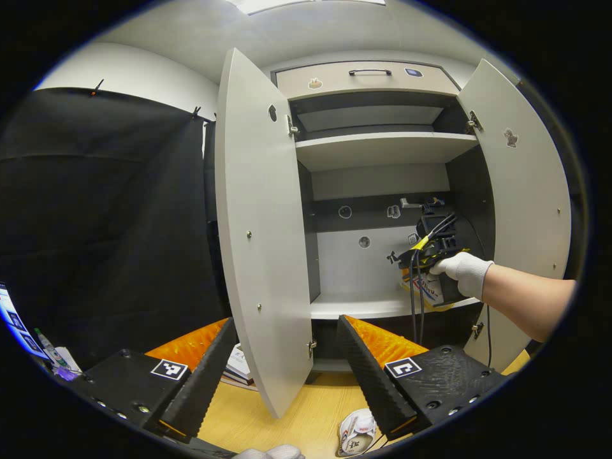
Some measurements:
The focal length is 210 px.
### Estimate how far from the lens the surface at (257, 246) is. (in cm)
about 23.0 cm

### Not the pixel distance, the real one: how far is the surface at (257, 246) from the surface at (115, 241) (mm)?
about 753 mm

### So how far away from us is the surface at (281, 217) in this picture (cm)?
about 31.1 cm

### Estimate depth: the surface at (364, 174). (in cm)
about 63.8 cm

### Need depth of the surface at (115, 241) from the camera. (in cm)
about 53.6 cm

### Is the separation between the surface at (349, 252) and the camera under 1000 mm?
yes

